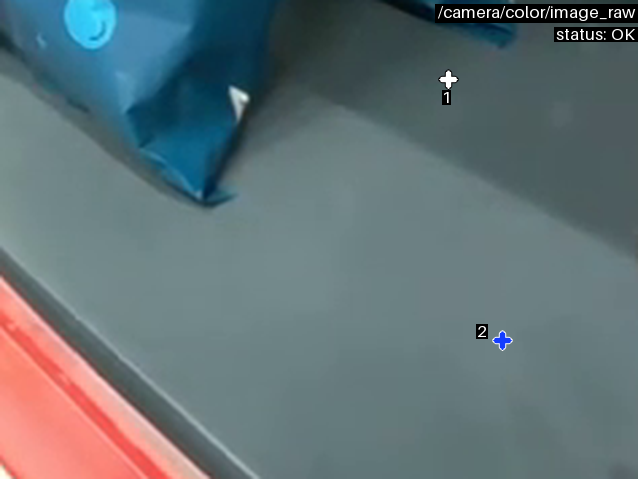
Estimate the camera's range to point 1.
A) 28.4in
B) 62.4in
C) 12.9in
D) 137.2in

C

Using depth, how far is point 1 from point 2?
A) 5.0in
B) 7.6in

A

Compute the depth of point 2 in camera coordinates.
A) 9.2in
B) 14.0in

A

